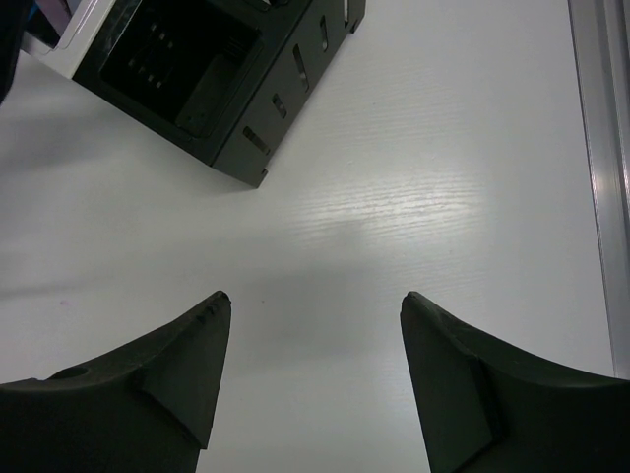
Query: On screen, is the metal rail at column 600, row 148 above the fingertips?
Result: Yes.
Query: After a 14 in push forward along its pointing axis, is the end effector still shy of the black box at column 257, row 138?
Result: No.
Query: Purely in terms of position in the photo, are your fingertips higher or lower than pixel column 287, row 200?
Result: Lower.
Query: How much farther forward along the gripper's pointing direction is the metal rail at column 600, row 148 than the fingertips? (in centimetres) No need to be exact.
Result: 21
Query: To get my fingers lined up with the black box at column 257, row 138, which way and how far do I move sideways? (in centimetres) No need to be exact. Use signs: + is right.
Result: -4
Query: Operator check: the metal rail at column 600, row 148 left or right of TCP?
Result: right
